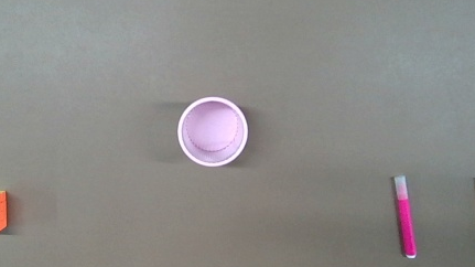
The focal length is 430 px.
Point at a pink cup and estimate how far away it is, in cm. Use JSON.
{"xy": [213, 128], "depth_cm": 64.7}
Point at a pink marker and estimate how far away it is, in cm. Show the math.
Pixel: (401, 188)
Edges: (399, 175), (411, 257)
Size in the image = √((411 − 399)² + (257 − 175)²) = 83 px
Physical size ≈ 13.0 cm
Depth = focal length × physical size / size in the image = 430 × 13.0 / 83 = 67.3 cm
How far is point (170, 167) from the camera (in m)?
0.66
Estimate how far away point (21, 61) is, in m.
0.65
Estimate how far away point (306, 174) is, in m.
0.66
